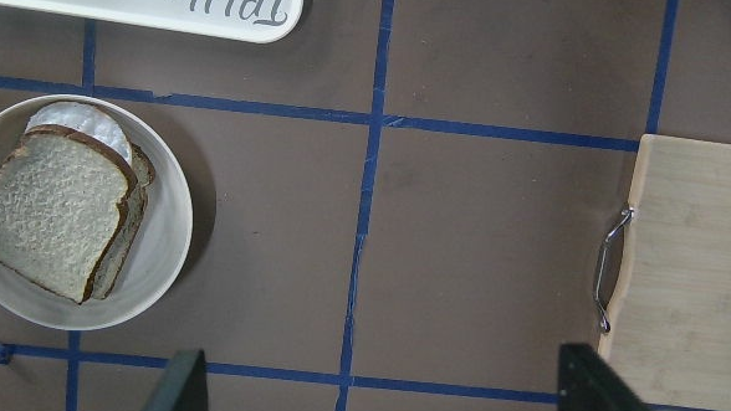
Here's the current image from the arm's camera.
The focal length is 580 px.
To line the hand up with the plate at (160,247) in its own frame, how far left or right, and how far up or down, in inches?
6.4 inches left / 2.4 inches down

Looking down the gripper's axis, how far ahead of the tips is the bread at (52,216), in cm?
29.7 centimeters

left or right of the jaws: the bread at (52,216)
left

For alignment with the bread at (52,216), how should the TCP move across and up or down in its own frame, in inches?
9.4 inches left / 1.1 inches down

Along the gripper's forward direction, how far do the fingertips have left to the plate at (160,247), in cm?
32.8 centimeters

